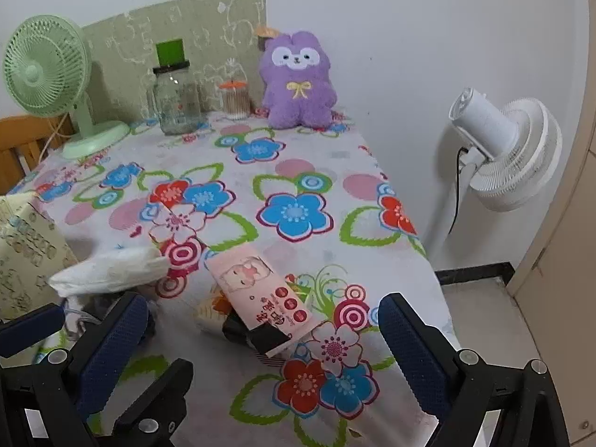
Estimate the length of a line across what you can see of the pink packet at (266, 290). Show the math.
Physical size ≈ 4.0 cm
Endpoints: (235, 312), (283, 278)
Apparent size = √((283 - 235)² + (312 - 278)²) = 59 px
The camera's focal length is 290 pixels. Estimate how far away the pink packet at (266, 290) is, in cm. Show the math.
Depth = focal length · physical size / apparent size = 290 · 4.0 / 59 = 19.7 cm
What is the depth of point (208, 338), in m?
0.196
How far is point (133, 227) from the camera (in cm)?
30.8
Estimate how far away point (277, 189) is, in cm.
34.7
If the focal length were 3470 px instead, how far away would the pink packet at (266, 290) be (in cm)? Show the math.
Depth = focal length · physical size / apparent size = 3470 · 4.0 / 59 = 235.3 cm
